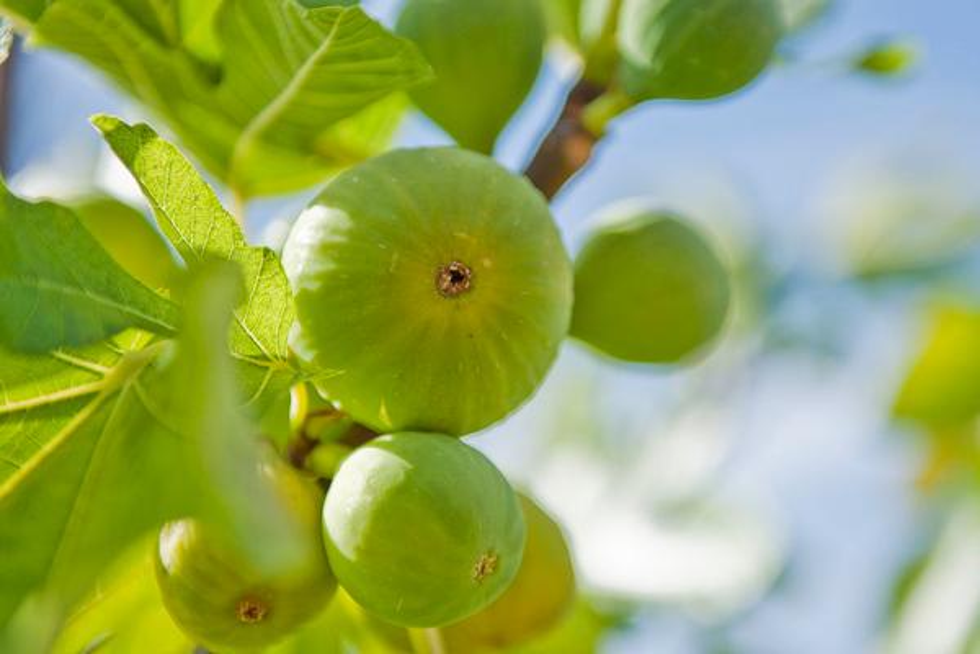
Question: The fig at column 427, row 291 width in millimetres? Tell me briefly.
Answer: 45 millimetres wide.

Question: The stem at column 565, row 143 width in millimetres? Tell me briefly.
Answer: 9 millimetres wide.

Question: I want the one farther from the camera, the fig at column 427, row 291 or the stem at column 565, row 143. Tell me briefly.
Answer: The stem, I'd say.

